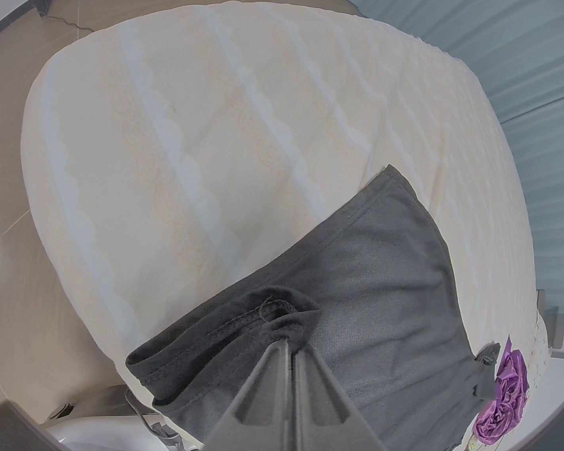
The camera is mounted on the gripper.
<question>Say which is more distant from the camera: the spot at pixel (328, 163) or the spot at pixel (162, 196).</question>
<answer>The spot at pixel (328, 163).</answer>
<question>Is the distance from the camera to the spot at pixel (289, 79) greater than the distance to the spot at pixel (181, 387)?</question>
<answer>Yes.</answer>
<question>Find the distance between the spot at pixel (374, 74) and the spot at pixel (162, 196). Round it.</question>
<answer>About 11 in.</answer>
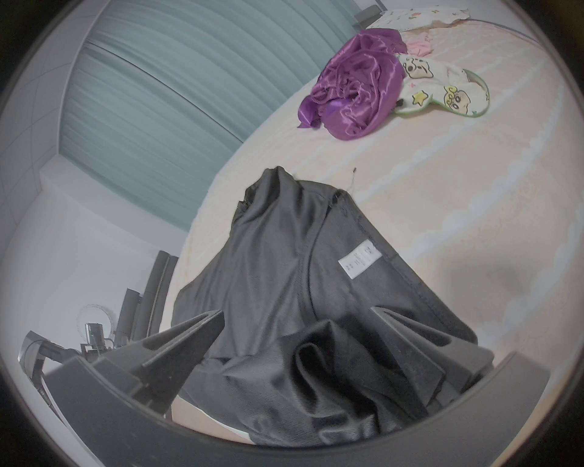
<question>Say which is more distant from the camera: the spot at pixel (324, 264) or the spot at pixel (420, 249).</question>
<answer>The spot at pixel (324, 264).</answer>
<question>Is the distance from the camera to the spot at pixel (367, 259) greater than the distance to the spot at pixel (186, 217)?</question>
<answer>No.</answer>
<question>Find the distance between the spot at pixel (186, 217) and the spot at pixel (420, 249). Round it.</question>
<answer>About 100 in.</answer>
